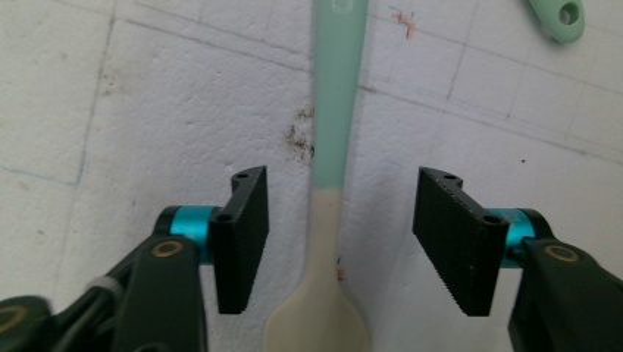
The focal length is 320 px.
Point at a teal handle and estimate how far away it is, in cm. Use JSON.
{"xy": [334, 46], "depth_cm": 11.5}
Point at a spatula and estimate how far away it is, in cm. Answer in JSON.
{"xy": [315, 324], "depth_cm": 12.7}
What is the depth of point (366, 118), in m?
0.12
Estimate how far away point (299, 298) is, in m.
0.12
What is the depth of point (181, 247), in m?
0.07
